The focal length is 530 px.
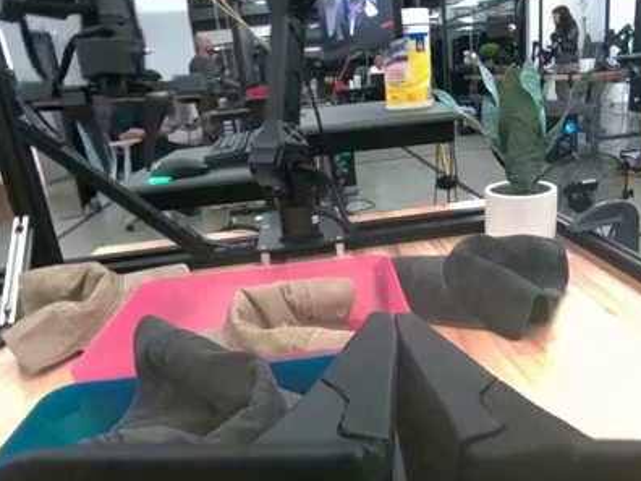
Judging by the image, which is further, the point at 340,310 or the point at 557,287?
the point at 557,287

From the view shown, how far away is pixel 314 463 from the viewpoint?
34 mm

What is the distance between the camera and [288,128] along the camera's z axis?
0.728m

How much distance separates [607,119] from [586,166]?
1.063 m

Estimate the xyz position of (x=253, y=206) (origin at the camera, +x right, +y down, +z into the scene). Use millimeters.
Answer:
(-136, -69, 1079)

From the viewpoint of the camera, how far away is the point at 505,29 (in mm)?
4391

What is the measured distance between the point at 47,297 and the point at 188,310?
20.0cm

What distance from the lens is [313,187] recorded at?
748 mm

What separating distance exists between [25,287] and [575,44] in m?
4.750

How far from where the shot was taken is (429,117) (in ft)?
3.528

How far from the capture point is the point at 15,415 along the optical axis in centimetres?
46.7

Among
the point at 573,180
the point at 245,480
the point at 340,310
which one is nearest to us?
the point at 245,480

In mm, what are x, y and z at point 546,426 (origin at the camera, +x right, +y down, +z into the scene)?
(27, 22, 60)

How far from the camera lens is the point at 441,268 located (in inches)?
22.08

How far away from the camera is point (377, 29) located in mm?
1103

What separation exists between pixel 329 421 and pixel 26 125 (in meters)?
0.762

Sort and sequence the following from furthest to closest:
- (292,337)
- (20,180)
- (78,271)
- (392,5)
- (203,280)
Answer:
(392,5) > (20,180) > (78,271) > (203,280) > (292,337)

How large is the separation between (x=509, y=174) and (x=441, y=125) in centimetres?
42.6

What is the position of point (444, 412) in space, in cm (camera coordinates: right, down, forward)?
(1.6, 2.2, 6.7)

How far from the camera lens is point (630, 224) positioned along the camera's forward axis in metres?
0.679

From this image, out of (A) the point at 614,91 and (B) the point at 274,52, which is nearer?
(B) the point at 274,52

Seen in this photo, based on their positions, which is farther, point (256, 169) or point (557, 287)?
point (256, 169)

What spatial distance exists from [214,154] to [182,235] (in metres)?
0.479
